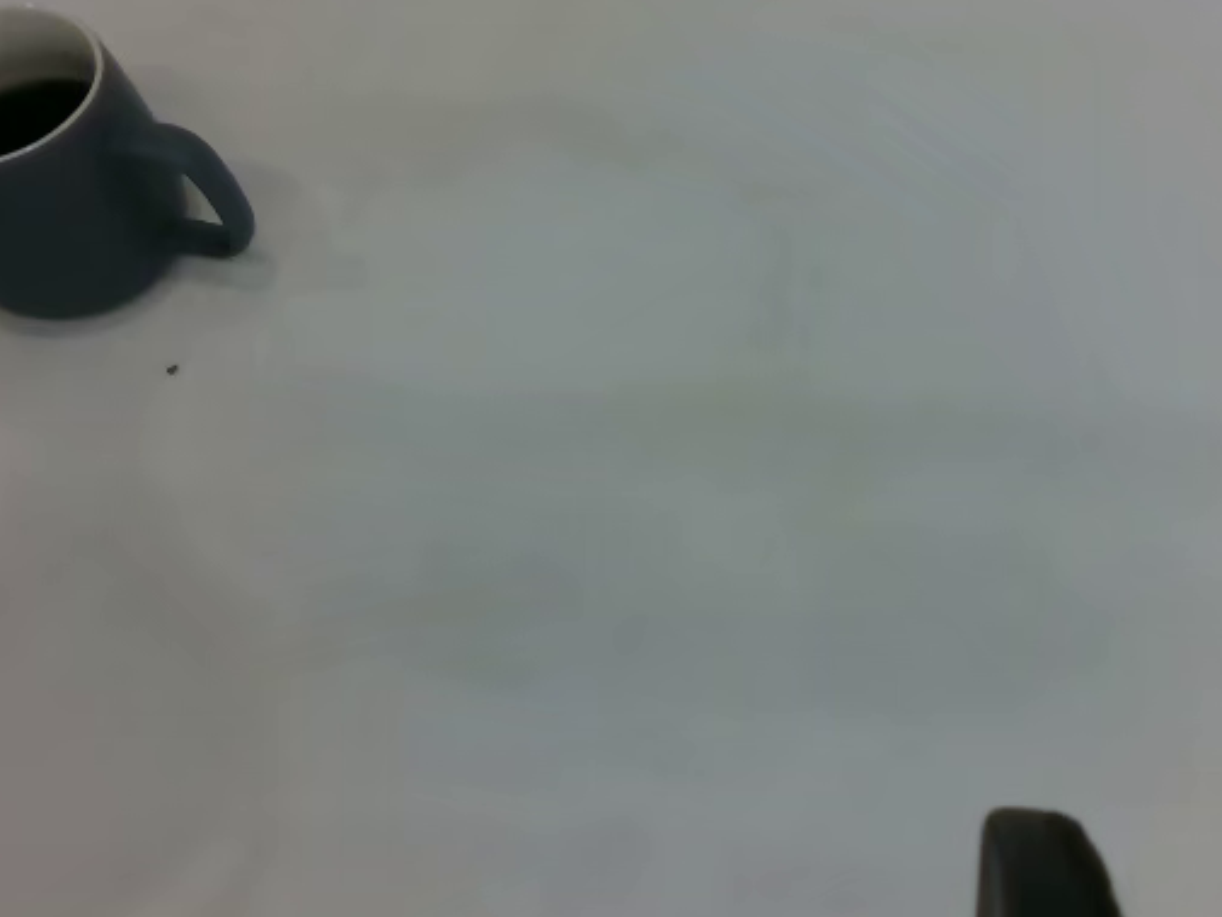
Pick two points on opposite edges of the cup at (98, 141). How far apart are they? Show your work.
Actual span ≈ 10.2 cm
Endpoints: (98, 37), (98, 313)
Span in the image = 313 - 37 = 276 px
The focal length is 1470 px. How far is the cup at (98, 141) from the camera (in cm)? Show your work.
Distance = focal length · actual span / span in the image = 1470 · 10.2 / 276 = 54.3 cm
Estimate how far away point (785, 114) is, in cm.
62.2
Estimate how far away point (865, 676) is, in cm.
49.9
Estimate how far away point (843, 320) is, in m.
0.57
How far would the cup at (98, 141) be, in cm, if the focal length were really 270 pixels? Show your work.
Distance = focal length · actual span / span in the image = 270 · 10.2 / 276 = 10.0 cm
